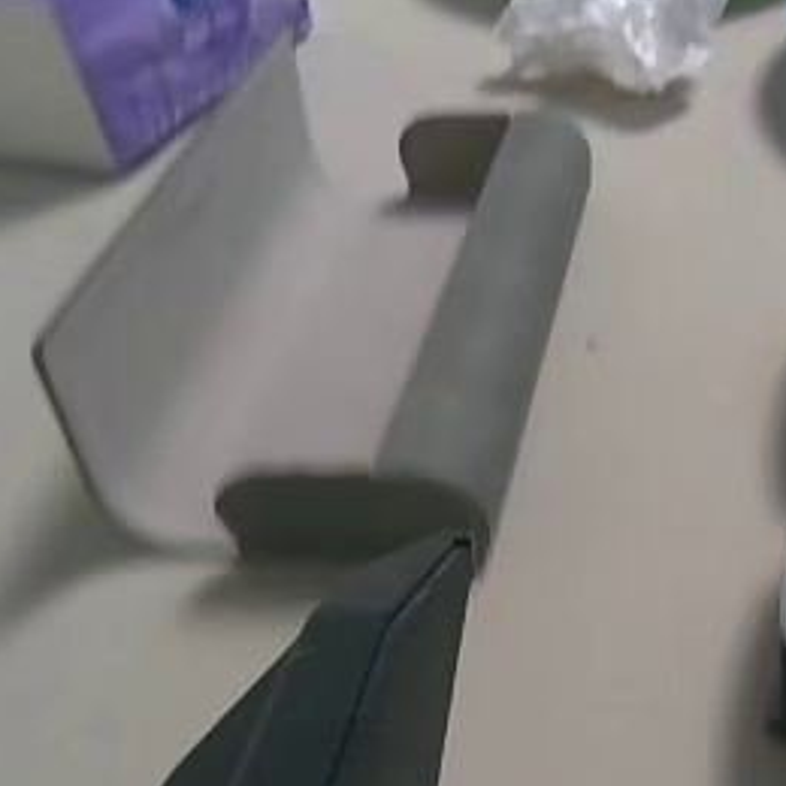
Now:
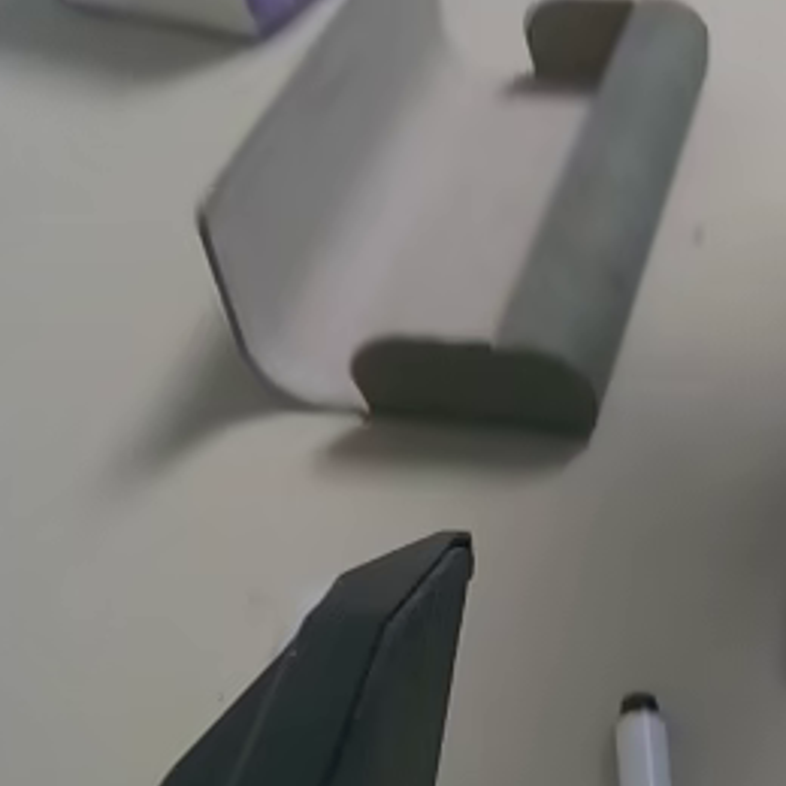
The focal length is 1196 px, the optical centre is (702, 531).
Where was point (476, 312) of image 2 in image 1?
[353, 440]
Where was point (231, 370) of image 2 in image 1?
[81, 520]
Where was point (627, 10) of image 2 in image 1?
[503, 125]
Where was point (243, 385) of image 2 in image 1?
[95, 535]
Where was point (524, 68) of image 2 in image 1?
[398, 188]
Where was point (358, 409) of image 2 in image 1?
[226, 553]
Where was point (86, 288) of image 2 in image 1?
out of view
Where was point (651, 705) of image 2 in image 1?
out of view
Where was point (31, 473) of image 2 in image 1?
out of view
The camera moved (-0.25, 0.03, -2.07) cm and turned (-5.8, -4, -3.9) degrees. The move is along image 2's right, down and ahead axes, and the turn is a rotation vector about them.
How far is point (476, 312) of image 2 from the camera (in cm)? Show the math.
Same point in image 1: (353, 440)
Lens distortion: small
With the camera's turn undone = (353, 440) rotated by (5.8, 4, 3.9) degrees = (449, 299)
Parallax in x = 449 - 476 = -27 px
Pixels from centre = 449 - 702 = -253 px
Depth = (focal length × move right - pixels from centre × move ahead) / parallax = (1196 × (-0.25) - (-253) × (-2.07)) / (-27) = (-299 - 523.71) / (-27) = -822.71 / (-27) = 30.5 cm
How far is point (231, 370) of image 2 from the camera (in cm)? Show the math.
Same point in image 1: (81, 520)
Lens distortion: small
With the camera's turn undone = (81, 520) rotated by (5.8, 4, 3.9) degrees = (185, 362)
Parallax in x = 185 - 231 = -46 px
Pixels from centre = 185 - 702 = -517 px
Depth = (focal length × move right - pixels from centre × move ahead) / parallax = (1196 × (-0.25) - (-517) × (-2.07)) / (-46) = (-299 - 1070.19) / (-46) = -1369.19 / (-46) = 29.8 cm
